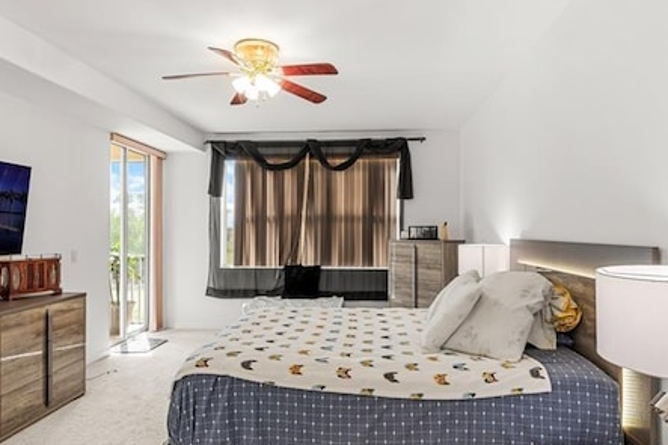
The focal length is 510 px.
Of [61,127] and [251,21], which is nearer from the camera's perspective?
[251,21]

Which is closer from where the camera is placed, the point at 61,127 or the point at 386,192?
the point at 61,127

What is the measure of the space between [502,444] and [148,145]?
17.5ft

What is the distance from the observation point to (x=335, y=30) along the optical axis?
3.16 metres

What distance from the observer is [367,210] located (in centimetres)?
669

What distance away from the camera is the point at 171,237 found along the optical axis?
22.6 ft

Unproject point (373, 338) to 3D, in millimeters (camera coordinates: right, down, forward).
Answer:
(231, 691, 3105)

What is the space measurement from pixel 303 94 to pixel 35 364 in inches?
108

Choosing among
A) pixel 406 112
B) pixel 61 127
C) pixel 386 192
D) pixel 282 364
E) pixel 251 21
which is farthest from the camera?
pixel 386 192

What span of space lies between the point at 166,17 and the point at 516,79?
8.53 feet

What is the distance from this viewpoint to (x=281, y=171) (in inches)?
264

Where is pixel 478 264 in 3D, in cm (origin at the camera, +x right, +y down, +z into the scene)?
(119, 34, 431)

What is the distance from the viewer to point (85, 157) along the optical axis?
4915mm

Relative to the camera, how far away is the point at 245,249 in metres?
6.75

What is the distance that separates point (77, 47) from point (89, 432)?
8.61 ft

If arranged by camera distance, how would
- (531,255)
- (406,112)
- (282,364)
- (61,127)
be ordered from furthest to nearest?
(406,112)
(61,127)
(531,255)
(282,364)

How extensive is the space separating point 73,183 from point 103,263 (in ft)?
3.24

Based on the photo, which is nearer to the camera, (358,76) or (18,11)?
(18,11)

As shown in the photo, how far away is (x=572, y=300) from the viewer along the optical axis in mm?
2770

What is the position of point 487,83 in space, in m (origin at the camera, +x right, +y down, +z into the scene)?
(1.33, -1.21, 4.45)

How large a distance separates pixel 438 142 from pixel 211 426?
16.6 feet

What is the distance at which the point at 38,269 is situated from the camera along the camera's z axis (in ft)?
12.9

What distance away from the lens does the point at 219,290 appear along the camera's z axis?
6.76 m
